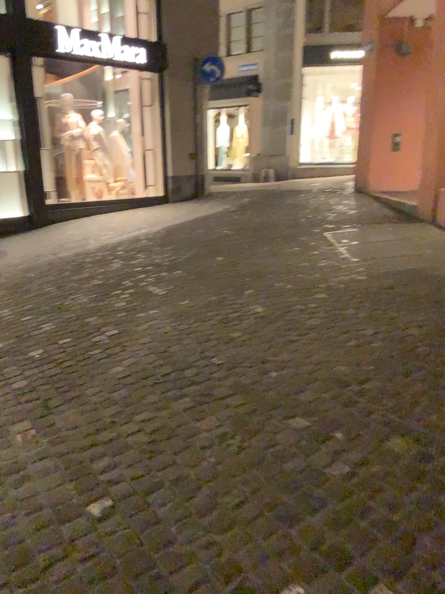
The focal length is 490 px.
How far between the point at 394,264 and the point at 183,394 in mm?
2759

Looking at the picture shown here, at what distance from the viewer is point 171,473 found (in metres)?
2.00

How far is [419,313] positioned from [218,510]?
2.21 m

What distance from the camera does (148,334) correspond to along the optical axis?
3475 mm

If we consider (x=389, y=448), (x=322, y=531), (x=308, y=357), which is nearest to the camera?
(x=322, y=531)

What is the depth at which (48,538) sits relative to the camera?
173 centimetres

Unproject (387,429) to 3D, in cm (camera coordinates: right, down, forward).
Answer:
(72, 60, 214)

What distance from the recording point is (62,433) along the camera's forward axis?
2359 mm

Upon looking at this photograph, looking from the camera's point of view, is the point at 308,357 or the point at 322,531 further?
the point at 308,357

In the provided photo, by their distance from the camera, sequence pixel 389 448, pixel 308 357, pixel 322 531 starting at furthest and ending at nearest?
pixel 308 357 > pixel 389 448 > pixel 322 531

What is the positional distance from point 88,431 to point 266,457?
0.88m

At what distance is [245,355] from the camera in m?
3.00

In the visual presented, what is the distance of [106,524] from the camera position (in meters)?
1.77

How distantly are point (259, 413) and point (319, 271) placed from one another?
240cm

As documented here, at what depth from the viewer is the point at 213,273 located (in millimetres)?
4793

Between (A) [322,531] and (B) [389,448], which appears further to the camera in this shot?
(B) [389,448]

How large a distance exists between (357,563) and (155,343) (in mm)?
2052

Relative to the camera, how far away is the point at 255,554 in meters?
1.58

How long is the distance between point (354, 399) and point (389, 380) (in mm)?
268

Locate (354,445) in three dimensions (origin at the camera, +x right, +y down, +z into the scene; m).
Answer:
(0.56, 0.65, 2.05)

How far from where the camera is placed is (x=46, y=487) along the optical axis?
200cm

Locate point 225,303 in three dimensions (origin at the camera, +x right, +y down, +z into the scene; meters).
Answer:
(0.03, 0.11, 3.92)

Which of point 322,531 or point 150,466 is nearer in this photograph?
point 322,531
